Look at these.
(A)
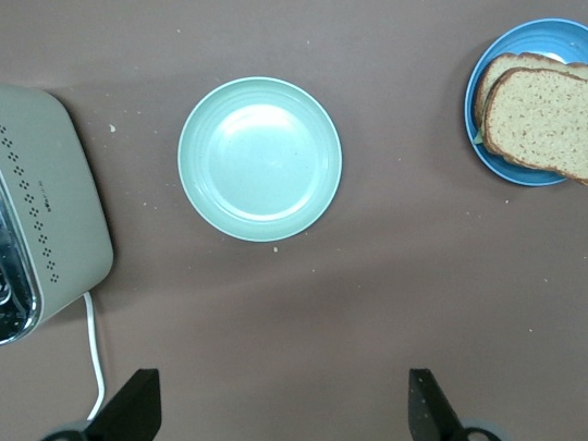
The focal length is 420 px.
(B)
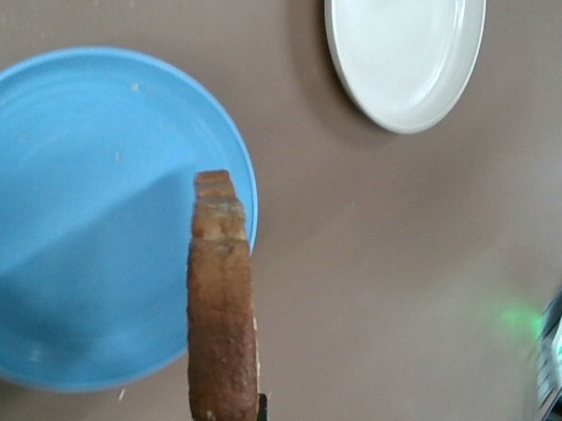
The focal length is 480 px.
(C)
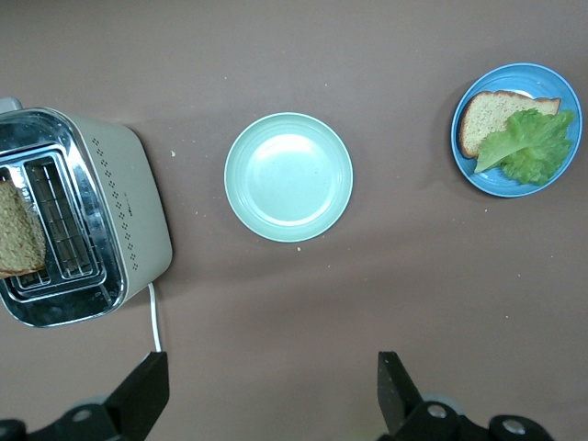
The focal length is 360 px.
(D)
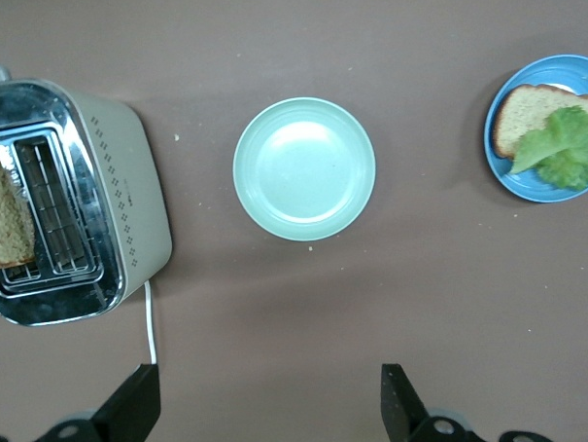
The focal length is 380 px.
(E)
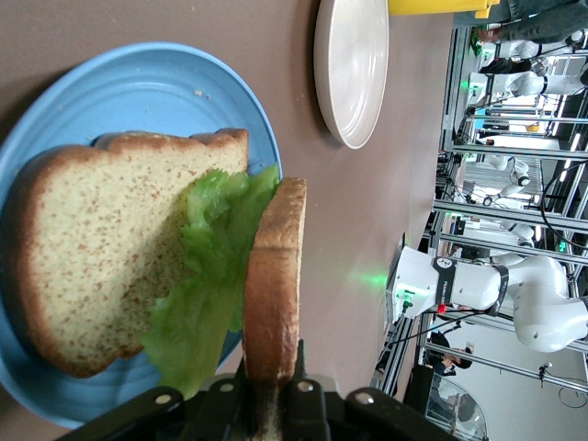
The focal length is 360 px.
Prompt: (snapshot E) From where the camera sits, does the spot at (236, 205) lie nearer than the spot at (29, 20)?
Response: Nope

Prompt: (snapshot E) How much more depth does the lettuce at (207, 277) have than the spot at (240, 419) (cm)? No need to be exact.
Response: 7 centimetres

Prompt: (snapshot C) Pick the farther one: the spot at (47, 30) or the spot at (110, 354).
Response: The spot at (110, 354)

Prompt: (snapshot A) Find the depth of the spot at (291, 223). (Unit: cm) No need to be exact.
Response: 54 centimetres

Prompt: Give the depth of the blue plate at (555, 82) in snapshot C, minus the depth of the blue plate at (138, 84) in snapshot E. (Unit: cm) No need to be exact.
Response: 36 centimetres

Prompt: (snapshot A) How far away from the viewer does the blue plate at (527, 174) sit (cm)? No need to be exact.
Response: 52 centimetres

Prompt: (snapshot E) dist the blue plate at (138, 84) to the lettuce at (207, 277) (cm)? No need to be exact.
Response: 10 centimetres

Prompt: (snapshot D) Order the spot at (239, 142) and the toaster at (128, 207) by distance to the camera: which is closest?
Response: The toaster at (128, 207)

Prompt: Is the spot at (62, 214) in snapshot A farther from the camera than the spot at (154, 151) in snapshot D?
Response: Nope

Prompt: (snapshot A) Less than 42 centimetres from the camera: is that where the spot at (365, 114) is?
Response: Nope

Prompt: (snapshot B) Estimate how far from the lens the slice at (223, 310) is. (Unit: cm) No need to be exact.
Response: 12 centimetres

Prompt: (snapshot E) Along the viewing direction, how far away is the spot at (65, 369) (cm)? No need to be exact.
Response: 15 centimetres

